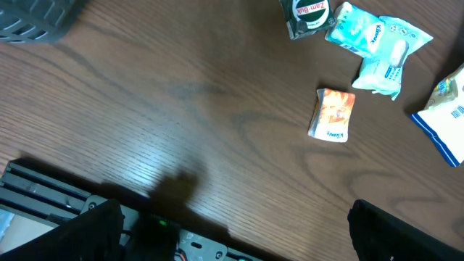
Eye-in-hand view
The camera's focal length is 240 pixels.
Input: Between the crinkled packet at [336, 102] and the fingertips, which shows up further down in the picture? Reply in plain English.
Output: In the picture, the fingertips appear further down.
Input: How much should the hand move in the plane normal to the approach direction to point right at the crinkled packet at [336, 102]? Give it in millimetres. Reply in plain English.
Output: The alignment correction needed for the crinkled packet at [336, 102] in gripper coordinates is 145 millimetres right and 38 millimetres down.
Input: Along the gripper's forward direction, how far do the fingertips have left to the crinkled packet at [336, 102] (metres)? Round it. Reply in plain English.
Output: The along-axis distance from the fingertips to the crinkled packet at [336, 102] works out to 0.25 metres.
